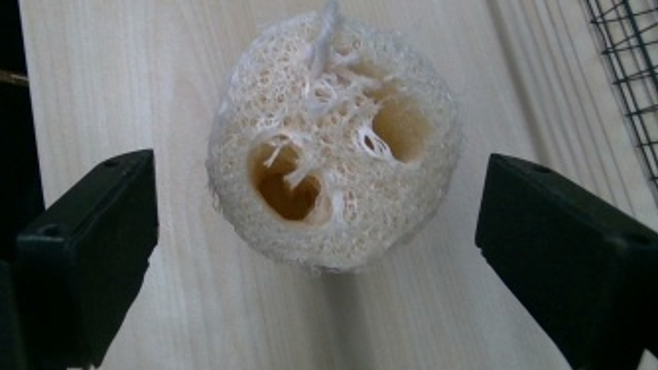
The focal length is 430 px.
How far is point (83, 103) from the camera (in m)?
0.19
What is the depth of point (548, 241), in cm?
7.6
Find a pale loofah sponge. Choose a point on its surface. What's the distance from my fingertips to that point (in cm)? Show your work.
Where the fingertips would meet: pixel (308, 174), depth ≈ 11.2 cm
Pale loofah sponge: pixel (331, 142), depth ≈ 10.0 cm
Forward = object depth - fingertip depth = 10.0 - 11.2 = -1.2 cm
Right of the fingertips ≈ 0.5 cm
Down from the fingertips ≈ -0.8 cm
Straight-line distance = sqrt(forward^2 + right^2 + down^2) = sqrt((-1.2)^2 + 0.5^2 + (-0.8)^2) = 1.5 cm
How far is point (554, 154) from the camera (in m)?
0.17
